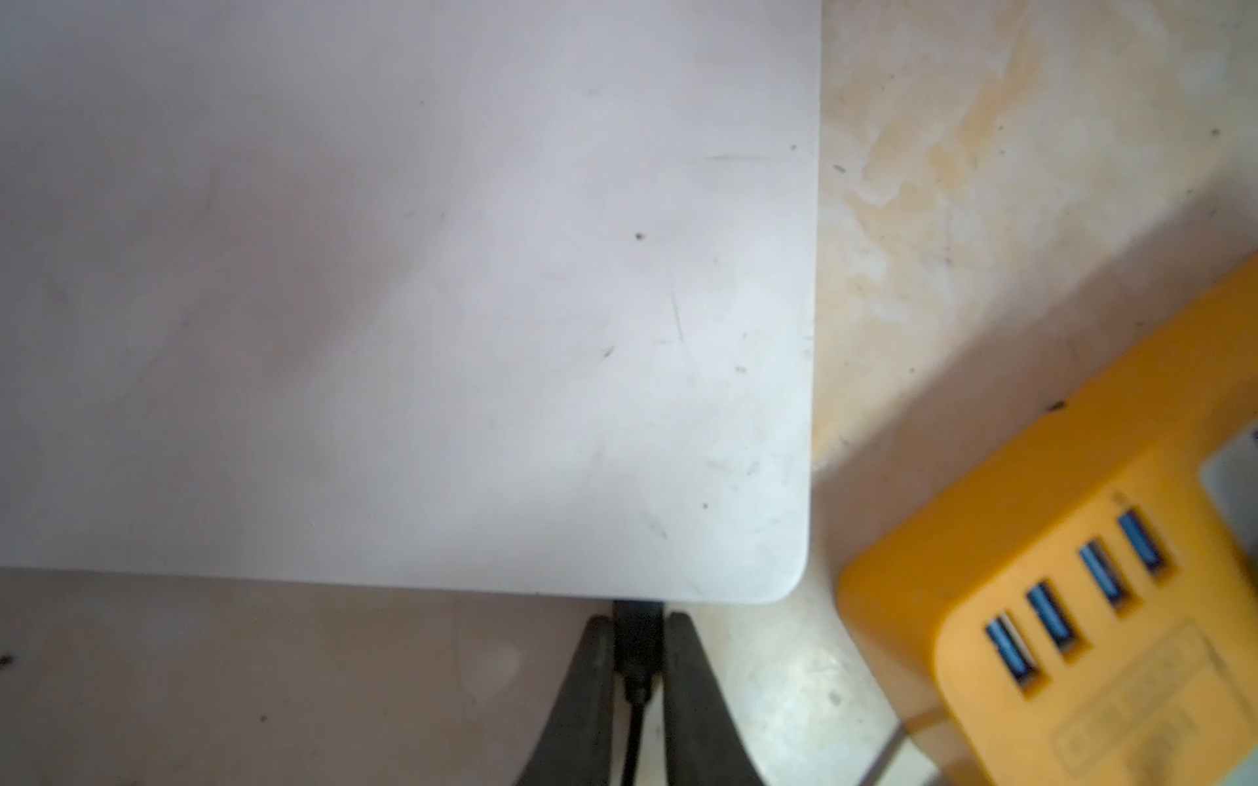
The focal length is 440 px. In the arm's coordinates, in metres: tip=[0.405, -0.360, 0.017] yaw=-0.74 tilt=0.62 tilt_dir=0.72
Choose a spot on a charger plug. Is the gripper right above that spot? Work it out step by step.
Charger plug: at (637, 629)
Going straight down, the gripper lands at: (634, 638)
Gap right in the picture ≈ 0.001 m
Gap up in the picture ≈ 0.003 m
Picture right, in the arm's axes = (cos(yaw), sin(yaw)) = (cos(-0.74), sin(-0.74)) = (0.738, -0.674)
Picture up, in the arm's axes = (-sin(yaw), cos(yaw)) = (0.674, 0.738)
Move = gap right · picture right + gap up · picture up = 0.001 · (0.738, -0.674) + 0.003 · (0.674, 0.738) = (0.003, 0.002) m
Goal = tip + move = (0.405, -0.360) + (0.003, 0.002) = (0.408, -0.358) m
Distance to move = √(0.003² + 0.002²) = 0.004 m
Lined up (within 0.02 m)? 0.004 < 0.02, so yes
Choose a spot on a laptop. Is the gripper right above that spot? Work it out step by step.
Laptop: at (407, 287)
Going straight down, the gripper lands at: (634, 638)
Gap right in the picture ≈ -0.046 m
Gap up in the picture ≈ 0.069 m
Picture right, in the arm's axes = (cos(yaw), sin(yaw)) = (cos(-0.74), sin(-0.74)) = (0.738, -0.674)
Picture up, in the arm's axes = (-sin(yaw), cos(yaw)) = (0.674, 0.738)
Move = gap right · picture right + gap up · picture up = -0.046 · (0.738, -0.674) + 0.069 · (0.674, 0.738) = (0.013, 0.082) m
Goal = tip + move = (0.405, -0.360) + (0.013, 0.082) = (0.418, -0.278) m
Distance to move = √(0.013² + 0.082²) = 0.083 m
Lined up (within 0.02 m)? 0.083 ≥ 0.02, so no
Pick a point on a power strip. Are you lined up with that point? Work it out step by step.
Power strip: at (1061, 579)
Going straight down, the gripper lands at: (634, 638)
Gap right in the picture ≈ 0.074 m
Gap up in the picture ≈ 0.016 m
Picture right, in the arm's axes = (cos(yaw), sin(yaw)) = (cos(-0.74), sin(-0.74)) = (0.738, -0.674)
Picture up, in the arm's axes = (-sin(yaw), cos(yaw)) = (0.674, 0.738)
Move = gap right · picture right + gap up · picture up = 0.074 · (0.738, -0.674) + 0.016 · (0.674, 0.738) = (0.065, -0.038) m
Goal = tip + move = (0.405, -0.360) + (0.065, -0.038) = (0.470, -0.398) m
Distance to move = √(0.065² + (-0.038)²) = 0.075 m
Lined up (within 0.02 m)? 0.075 ≥ 0.02, so no
